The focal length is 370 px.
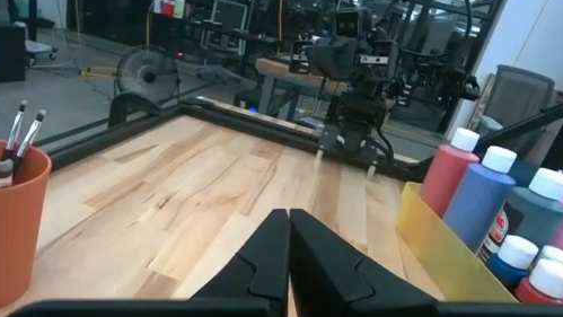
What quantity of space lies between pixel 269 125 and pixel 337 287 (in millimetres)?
764

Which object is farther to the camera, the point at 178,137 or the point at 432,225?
the point at 178,137

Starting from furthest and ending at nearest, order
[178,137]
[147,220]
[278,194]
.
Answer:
1. [178,137]
2. [278,194]
3. [147,220]

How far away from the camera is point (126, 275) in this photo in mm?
319

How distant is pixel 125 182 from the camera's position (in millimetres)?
468

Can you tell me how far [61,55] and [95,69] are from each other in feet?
1.747

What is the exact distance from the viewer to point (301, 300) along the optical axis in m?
0.090

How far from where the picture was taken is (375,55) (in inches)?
22.34

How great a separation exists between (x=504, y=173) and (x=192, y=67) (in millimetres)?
4690

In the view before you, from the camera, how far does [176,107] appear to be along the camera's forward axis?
0.771 metres

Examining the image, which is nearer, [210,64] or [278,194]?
[278,194]

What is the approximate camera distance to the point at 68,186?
42.4cm

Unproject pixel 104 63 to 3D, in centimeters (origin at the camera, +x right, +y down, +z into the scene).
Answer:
(-211.4, -113.0, 421.6)

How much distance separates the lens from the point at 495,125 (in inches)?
88.25

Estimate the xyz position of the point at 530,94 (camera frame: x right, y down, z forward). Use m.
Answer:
(1.888, -0.489, 2.858)

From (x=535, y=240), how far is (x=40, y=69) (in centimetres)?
444.7

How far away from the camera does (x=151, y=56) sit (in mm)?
3216

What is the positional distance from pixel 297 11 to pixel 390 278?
479.4 cm

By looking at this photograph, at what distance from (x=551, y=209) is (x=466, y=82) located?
5.309 ft

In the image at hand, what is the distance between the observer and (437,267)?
437 millimetres

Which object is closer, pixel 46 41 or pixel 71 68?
pixel 71 68

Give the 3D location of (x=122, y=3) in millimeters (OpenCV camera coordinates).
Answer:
(-2058, -1997, 4572)

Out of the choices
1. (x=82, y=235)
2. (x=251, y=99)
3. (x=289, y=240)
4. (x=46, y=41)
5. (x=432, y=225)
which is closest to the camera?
(x=289, y=240)
